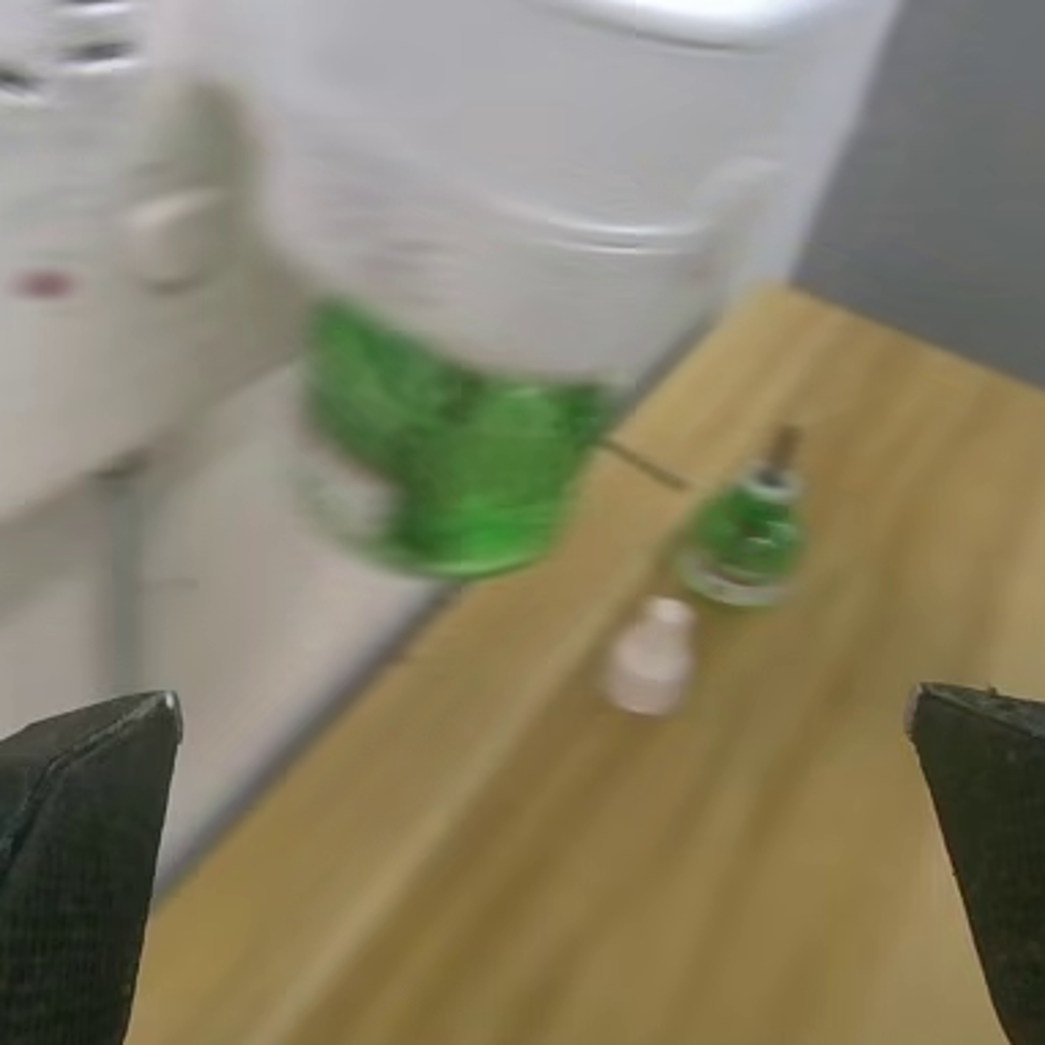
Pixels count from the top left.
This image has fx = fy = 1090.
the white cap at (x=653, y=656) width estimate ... 2.7 cm
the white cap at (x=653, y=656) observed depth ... 37.4 cm
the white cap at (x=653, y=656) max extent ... 4.2 cm
